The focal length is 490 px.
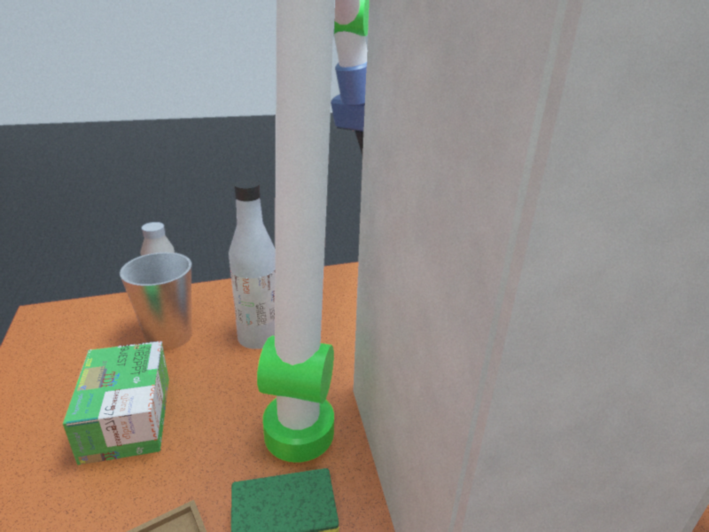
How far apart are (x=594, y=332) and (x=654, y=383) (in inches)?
2.60

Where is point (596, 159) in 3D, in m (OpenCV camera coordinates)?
(0.096, -0.042, 0.194)

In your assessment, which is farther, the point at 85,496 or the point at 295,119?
the point at 85,496

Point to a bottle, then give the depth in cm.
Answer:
[252,269], 62.1 cm

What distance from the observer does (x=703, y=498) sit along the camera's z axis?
360mm

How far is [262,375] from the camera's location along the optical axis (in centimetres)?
48.1

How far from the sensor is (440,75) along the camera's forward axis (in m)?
0.275

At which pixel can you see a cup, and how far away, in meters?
(161, 300), 0.625 meters

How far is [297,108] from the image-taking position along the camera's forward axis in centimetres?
39.3

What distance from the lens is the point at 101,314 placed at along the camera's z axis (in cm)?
74.3

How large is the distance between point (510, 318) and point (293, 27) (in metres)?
0.280

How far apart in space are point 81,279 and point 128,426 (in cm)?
185.5

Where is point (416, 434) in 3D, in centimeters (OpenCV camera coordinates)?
(4.7, 12.8, 37.1)

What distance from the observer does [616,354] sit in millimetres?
254

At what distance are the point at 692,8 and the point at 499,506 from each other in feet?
0.894

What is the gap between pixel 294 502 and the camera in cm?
44.5

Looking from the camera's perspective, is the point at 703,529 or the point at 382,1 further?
the point at 703,529

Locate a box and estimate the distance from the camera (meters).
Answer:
(118, 403), 0.504 meters

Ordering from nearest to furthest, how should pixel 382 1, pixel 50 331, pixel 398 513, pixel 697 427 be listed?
pixel 697 427 → pixel 382 1 → pixel 398 513 → pixel 50 331

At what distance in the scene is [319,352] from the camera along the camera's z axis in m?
0.485
